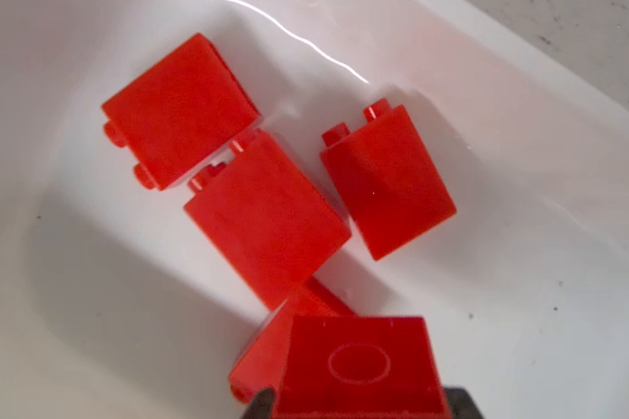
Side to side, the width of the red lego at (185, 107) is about 3.9 centimeters.
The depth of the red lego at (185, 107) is 14.5 centimeters.
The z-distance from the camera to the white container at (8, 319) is 15.8 centimeters.
